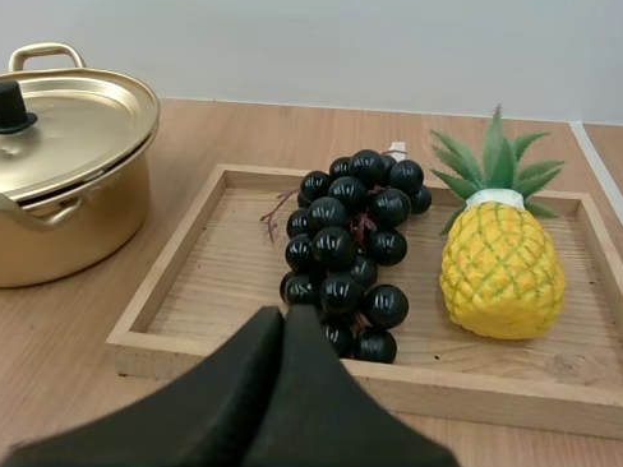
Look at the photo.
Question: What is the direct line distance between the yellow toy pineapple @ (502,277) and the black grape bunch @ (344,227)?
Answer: 8.2 centimetres

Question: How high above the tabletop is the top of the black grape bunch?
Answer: 6.5 centimetres

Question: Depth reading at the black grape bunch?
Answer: 25.9 centimetres

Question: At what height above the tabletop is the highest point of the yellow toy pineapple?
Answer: 7.4 centimetres

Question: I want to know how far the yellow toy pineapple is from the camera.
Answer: 22.3 centimetres

